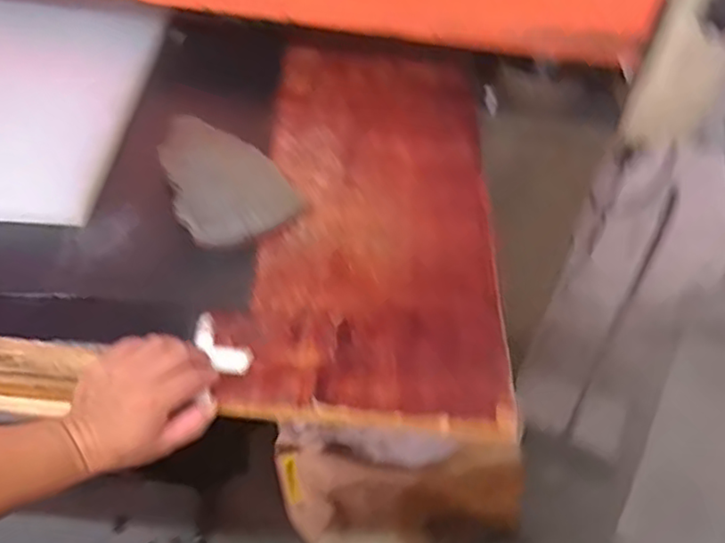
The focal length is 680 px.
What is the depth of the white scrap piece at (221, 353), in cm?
59.2
